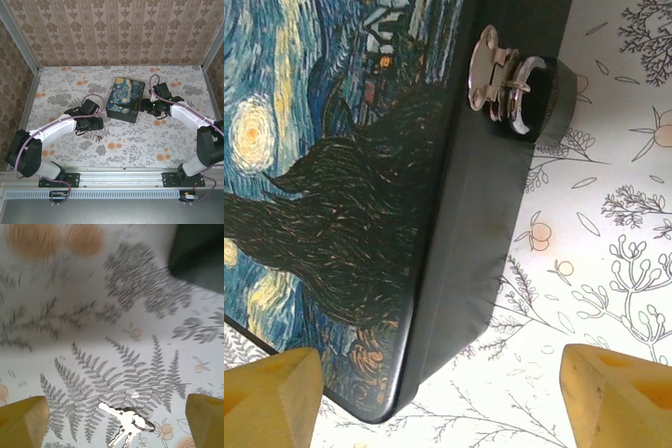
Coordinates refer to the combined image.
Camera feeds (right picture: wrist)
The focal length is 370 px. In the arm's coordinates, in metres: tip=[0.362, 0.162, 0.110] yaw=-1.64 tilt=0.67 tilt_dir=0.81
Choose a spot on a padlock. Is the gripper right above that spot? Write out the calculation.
Padlock: pixel (533, 94)
Where the gripper would land: (543, 290)
Offset right in the picture ≈ 0.010 m, after correcting for the viewing angle (in raw pixels, the point is left of the landing spot)
Offset up in the picture ≈ 0.080 m
Picture right, in the arm's axes = (cos(yaw), sin(yaw)) = (cos(-1.64), sin(-1.64)) = (-0.069, -0.998)
Picture up, in the arm's axes = (-sin(yaw), cos(yaw)) = (0.998, -0.069)
Move = offset right × picture right + offset up × picture up = 0.010 × (-0.069, -0.998) + 0.080 × (0.998, -0.069) = (0.079, -0.016) m
Target = tip + move = (0.362, 0.162) + (0.079, -0.016) = (0.441, 0.146) m
Distance to move = √(0.079² + (-0.016)²) = 0.081 m
Lined up (within 0.02 m)? 0.081 ≥ 0.02, so no
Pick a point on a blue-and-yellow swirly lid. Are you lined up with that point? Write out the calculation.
Blue-and-yellow swirly lid: pixel (276, 167)
Where the gripper would land: (543, 290)
Offset right in the picture ≈ -0.076 m
Offset up in the picture ≈ 0.057 m
Picture right, in the arm's axes = (cos(yaw), sin(yaw)) = (cos(-1.64), sin(-1.64)) = (-0.069, -0.998)
Picture up, in the arm's axes = (-sin(yaw), cos(yaw)) = (0.998, -0.069)
Move = offset right × picture right + offset up × picture up = -0.076 × (-0.069, -0.998) + 0.057 × (0.998, -0.069) = (0.062, 0.072) m
Target = tip + move = (0.362, 0.162) + (0.062, 0.072) = (0.424, 0.234) m
Distance to move = √(0.062² + 0.072²) = 0.095 m
Lined up (within 0.02 m)? 0.095 ≥ 0.02, so no
